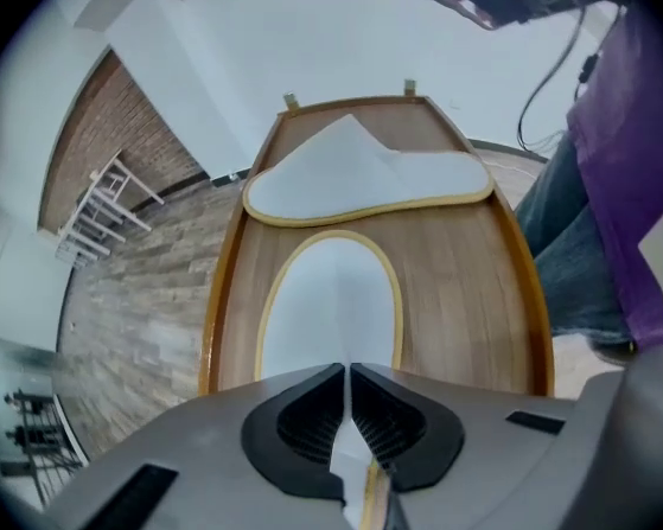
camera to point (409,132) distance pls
Looks like 208 mm.
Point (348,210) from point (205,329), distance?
Around 167 mm.
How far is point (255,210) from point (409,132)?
Roughly 228 mm.
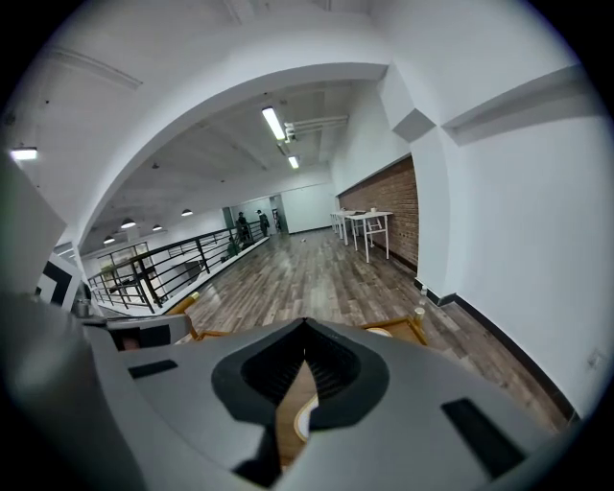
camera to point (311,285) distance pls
Looks like 1968 mm.
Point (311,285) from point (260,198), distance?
Around 4798 mm.
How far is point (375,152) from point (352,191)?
Roughly 2077 mm.
